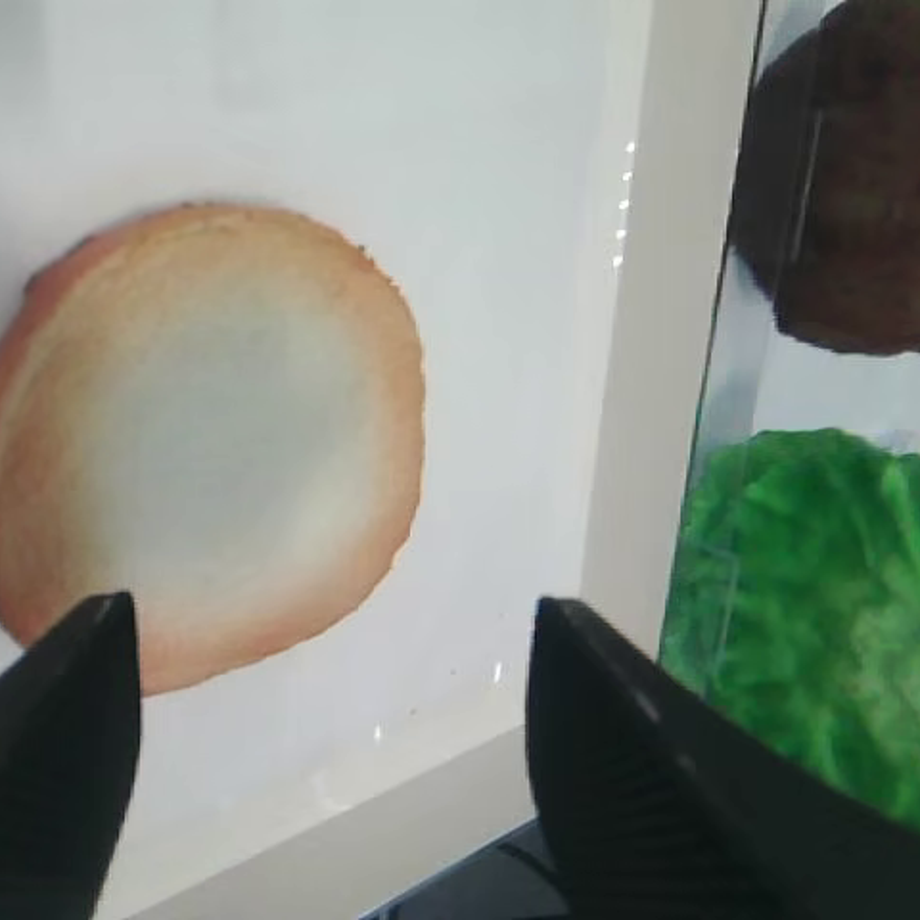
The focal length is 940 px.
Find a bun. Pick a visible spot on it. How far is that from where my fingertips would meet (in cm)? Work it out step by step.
Where the fingertips would meet: at (337, 634), depth ≈ 12.1 cm
Bun: at (188, 436), depth ≈ 16.8 cm
Forward = object depth − fingertip depth = 16.8 − 12.1 = 4.7 cm
Right of the fingertips ≈ -2.6 cm
Down from the fingertips ≈ -2.5 cm
Distance = √(forward² + right² + down²) = √(4.7² + (-2.6)² + (-2.5)²) = 5.9 cm
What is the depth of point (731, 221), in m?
0.24
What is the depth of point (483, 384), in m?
0.23
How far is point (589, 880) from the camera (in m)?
0.10
